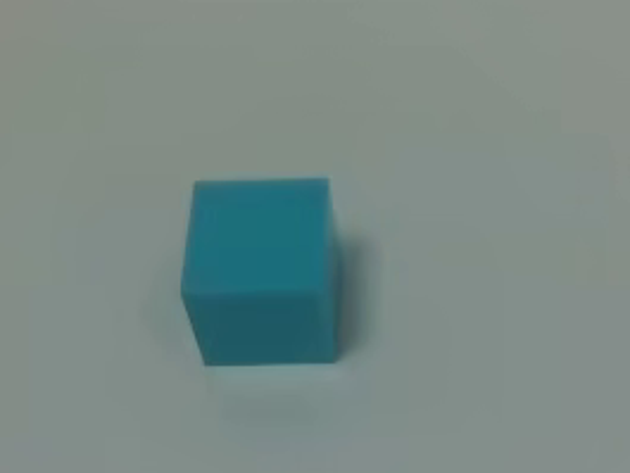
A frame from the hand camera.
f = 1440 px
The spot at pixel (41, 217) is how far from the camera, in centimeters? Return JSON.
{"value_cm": 48.5}
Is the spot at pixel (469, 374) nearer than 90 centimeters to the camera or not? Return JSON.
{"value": true}
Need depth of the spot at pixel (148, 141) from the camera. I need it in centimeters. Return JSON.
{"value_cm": 50.3}
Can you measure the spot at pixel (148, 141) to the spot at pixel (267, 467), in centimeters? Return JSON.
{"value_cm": 13.9}
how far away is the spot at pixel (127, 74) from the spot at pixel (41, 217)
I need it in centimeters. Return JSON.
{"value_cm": 7.0}
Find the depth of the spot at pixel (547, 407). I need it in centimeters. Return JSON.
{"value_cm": 42.1}
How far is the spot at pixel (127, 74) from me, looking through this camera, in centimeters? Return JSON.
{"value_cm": 52.4}
